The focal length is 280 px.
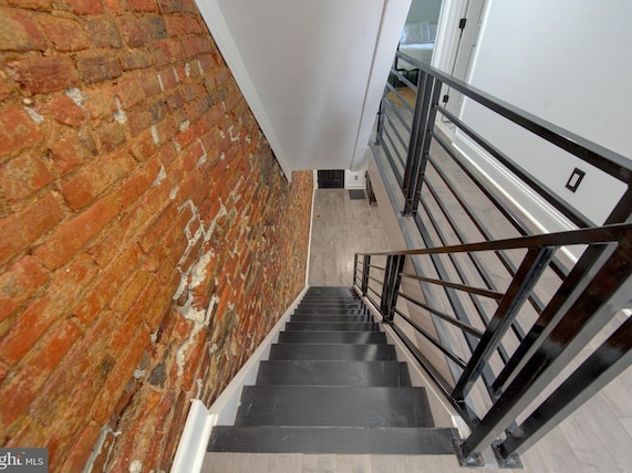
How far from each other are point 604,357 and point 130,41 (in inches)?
49.0

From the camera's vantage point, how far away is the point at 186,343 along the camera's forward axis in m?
0.90

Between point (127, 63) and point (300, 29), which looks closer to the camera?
point (127, 63)

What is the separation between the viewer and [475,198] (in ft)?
8.15

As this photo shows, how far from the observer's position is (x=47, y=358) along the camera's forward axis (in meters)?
0.49

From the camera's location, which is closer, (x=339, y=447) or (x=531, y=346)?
(x=531, y=346)

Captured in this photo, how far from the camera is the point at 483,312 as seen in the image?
1149mm

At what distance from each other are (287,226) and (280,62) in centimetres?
159

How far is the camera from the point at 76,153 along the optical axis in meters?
0.56

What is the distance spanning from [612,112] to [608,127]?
0.09 m

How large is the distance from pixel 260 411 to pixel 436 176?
2579mm

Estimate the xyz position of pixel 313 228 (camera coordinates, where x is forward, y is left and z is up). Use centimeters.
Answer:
(560, 3, 17)

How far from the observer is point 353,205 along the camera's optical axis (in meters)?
6.23

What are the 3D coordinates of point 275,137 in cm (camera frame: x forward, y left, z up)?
(218, 32, 78)

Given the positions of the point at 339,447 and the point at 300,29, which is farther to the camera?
the point at 300,29

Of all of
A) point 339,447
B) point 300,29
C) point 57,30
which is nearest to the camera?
point 57,30

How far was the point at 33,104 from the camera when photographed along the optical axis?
1.60ft

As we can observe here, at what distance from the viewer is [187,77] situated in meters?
0.96

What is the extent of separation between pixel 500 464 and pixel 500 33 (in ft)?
11.2

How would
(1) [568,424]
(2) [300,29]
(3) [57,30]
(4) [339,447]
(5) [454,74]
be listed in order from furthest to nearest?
(5) [454,74]
(2) [300,29]
(1) [568,424]
(4) [339,447]
(3) [57,30]

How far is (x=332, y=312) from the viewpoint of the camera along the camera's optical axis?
3.02 m

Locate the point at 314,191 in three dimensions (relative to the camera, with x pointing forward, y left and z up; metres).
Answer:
(6.56, 0.01, 1.06)

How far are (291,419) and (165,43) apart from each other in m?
1.42
